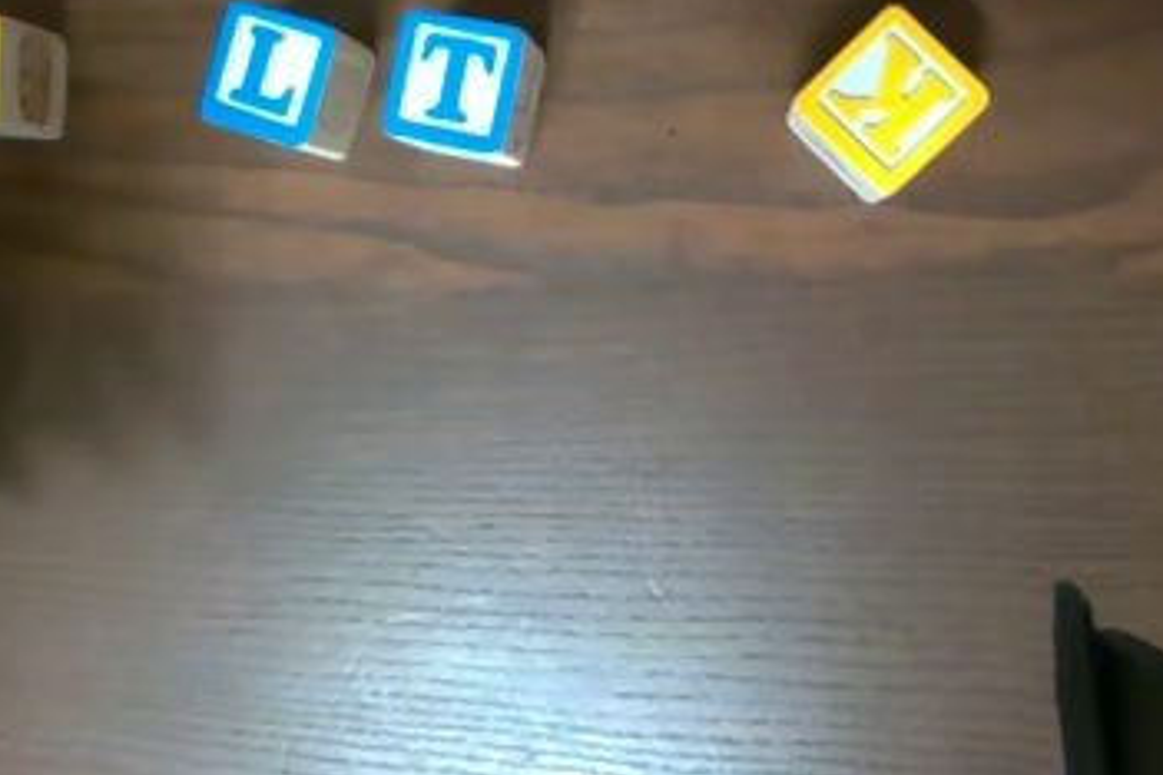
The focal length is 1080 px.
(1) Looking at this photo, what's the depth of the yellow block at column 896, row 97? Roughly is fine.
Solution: 228 millimeters.
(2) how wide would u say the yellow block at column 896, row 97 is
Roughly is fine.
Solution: 30 millimeters.
